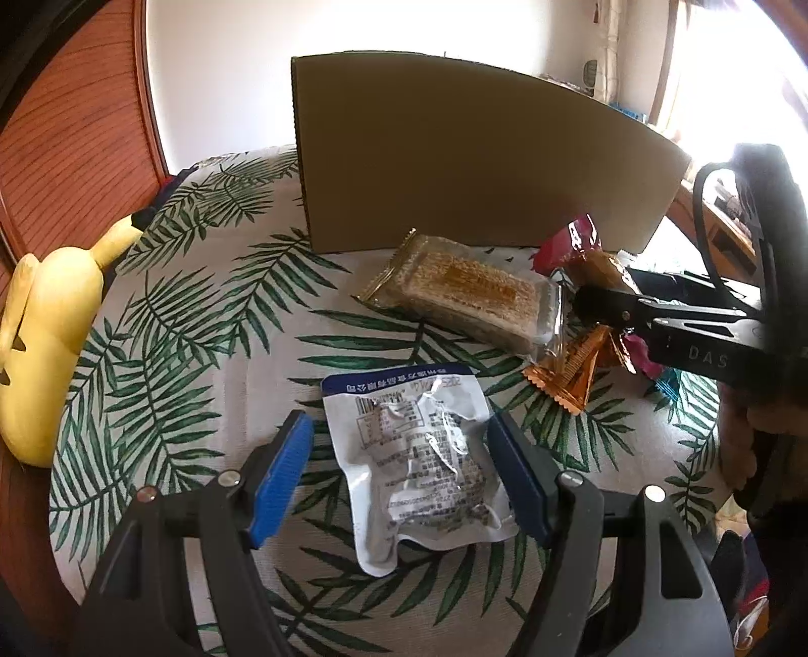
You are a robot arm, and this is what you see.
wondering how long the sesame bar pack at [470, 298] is 0.093 m
